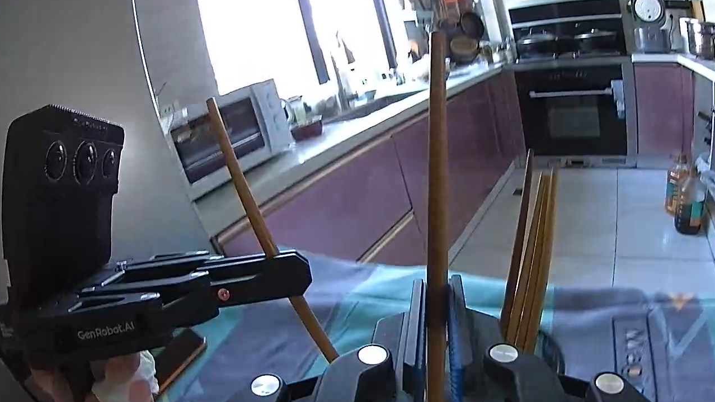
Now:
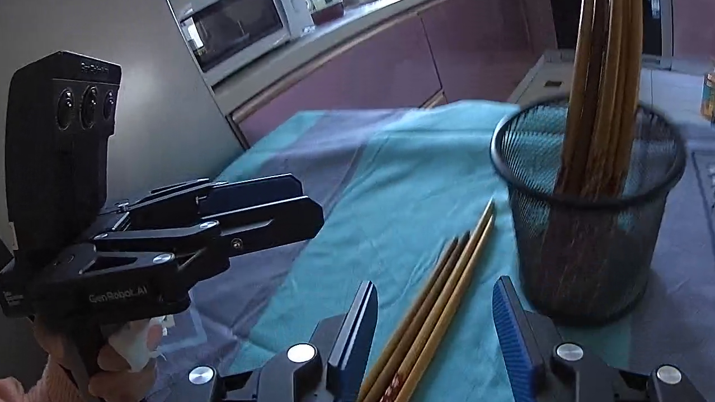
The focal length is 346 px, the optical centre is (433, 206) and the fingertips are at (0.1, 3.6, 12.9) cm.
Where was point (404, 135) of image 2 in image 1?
[373, 300]
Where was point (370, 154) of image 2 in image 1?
[343, 314]
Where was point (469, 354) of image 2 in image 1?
out of view
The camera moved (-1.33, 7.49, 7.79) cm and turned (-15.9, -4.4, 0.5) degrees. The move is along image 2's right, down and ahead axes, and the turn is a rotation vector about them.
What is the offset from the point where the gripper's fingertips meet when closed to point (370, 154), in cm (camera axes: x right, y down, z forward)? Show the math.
Match in image 1: (343, 314)
Lens distortion: too large to triangulate
Depth ≈ 36.3 cm
Right of the camera ≈ -6.7 cm
Down from the camera ≈ -5.6 cm
Offset = (right, down, depth) − fingertips = (-6.7, -5.6, 36.3) − (0.1, 3.6, 12.9) = (-6.8, -9.2, 23.4) cm
Would closing now pinch that exact spot? no
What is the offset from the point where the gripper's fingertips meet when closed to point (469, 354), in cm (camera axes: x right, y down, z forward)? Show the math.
Match in image 1: out of view, so can't triangulate
Depth ≈ 18.2 cm
Right of the camera ≈ 2.0 cm
Down from the camera ≈ 8.4 cm
Offset = (right, down, depth) − fingertips = (2.0, 8.4, 18.2) − (0.1, 3.6, 12.9) = (1.9, 4.8, 5.3) cm
Would closing now pinch that exact spot? no
